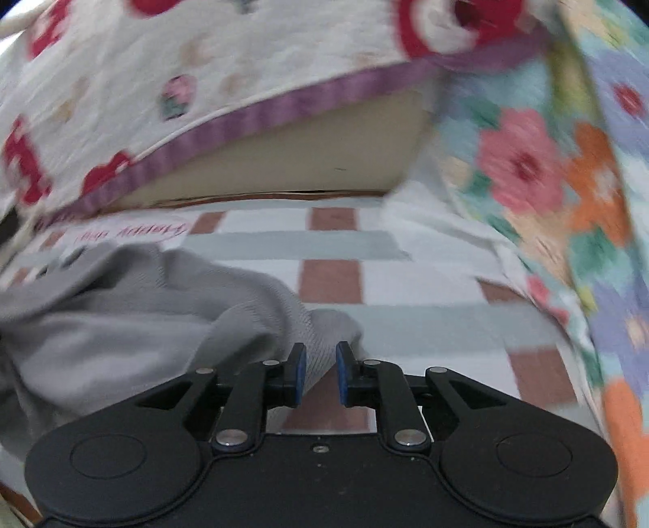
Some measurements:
**Question:** Where along the depth axis is point (256, 43), counting from the camera?
**Answer:** approximately 324mm

**Question:** Which of these is closer to the viewer: point (480, 398) or point (531, 304)?
**Answer:** point (480, 398)

**Question:** Let me check the distance from point (208, 48) to point (87, 128).
**Answer:** approximately 300mm

